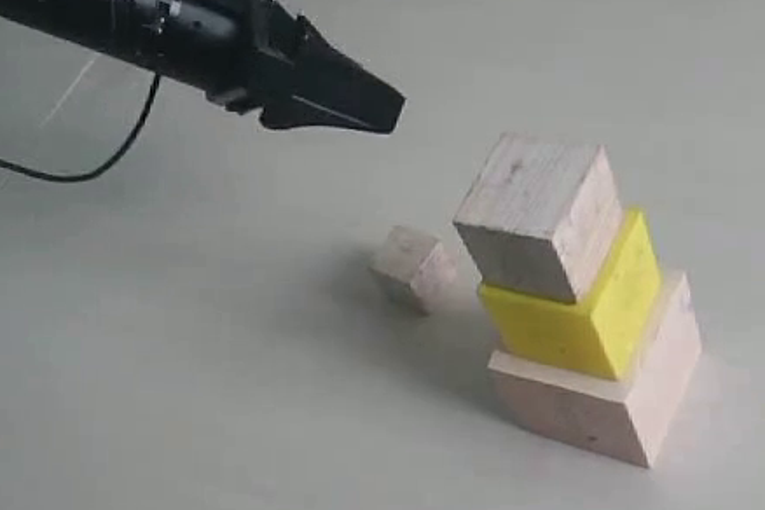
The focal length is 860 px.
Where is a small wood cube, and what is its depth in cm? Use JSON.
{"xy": [538, 219], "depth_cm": 35.0}
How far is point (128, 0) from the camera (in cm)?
41.9
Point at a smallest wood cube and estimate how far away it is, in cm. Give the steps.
Location: (413, 269)
Endpoints: (380, 248), (446, 289)
Size in the image = √((446 - 380)² + (289 - 248)²) = 78 px
True size ≈ 5.3 cm
Depth = focal length · true size / size in the image = 860 · 5.3 / 78 = 58.4 cm
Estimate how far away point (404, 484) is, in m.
0.534
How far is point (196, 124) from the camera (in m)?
0.818
